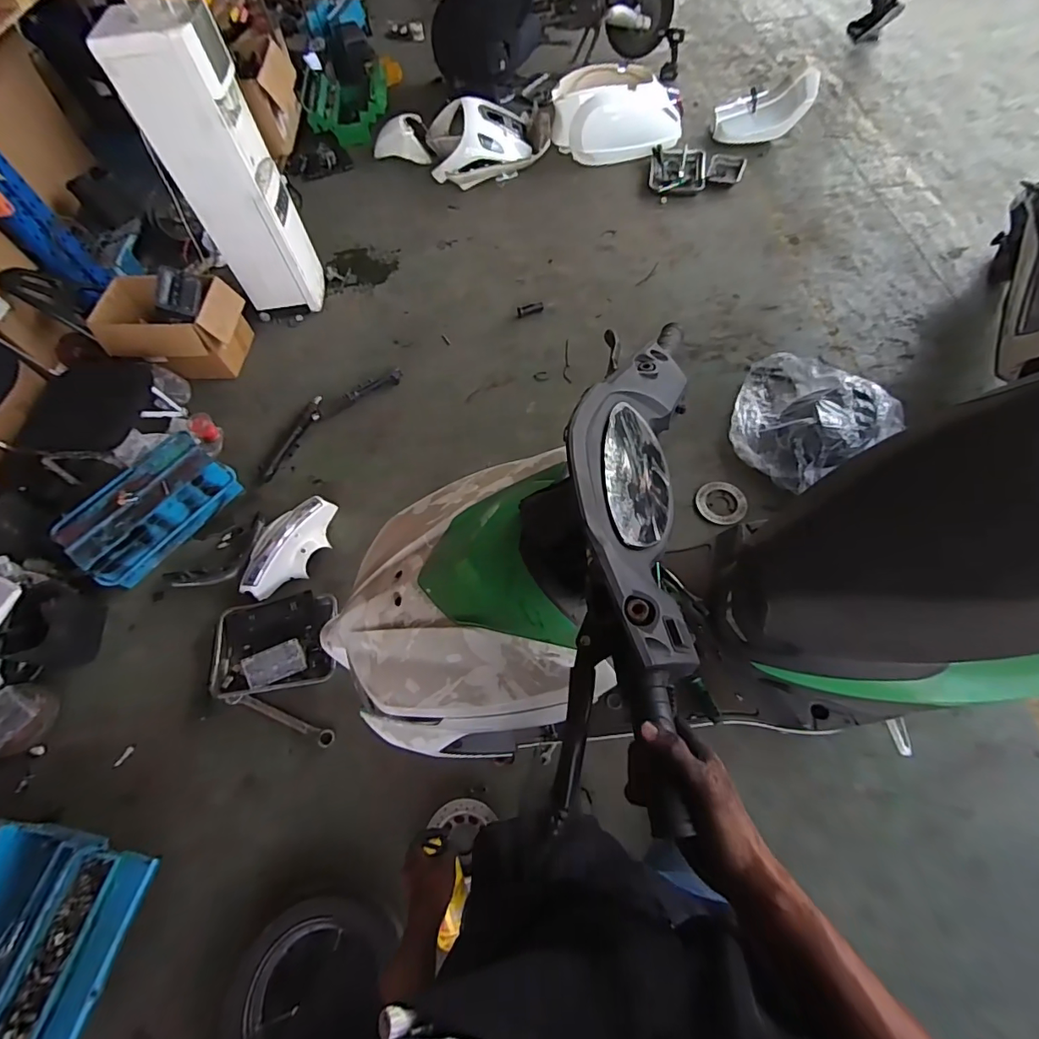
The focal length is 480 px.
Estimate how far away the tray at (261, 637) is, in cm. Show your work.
Opposite edges: (212, 659), (332, 660)
Actual size across the line of sight ≈ 38.5 cm
Size in pixels = √((332 − 212)² + (660 − 659)²) = 120 px
Distance = focal length × actual size ÷ size in pixels = 480 × 38.5 ÷ 120 = 154.0 cm
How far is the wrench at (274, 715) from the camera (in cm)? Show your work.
Opposite edges: (236, 697), (334, 741)
Actual size across the line of sight ≈ 33.2 cm
Size in pixels = √((334 − 236)² + (741 − 697)²) = 107 px
Distance = focal length × actual size ÷ size in pixels = 480 × 33.2 ÷ 107 = 148.9 cm
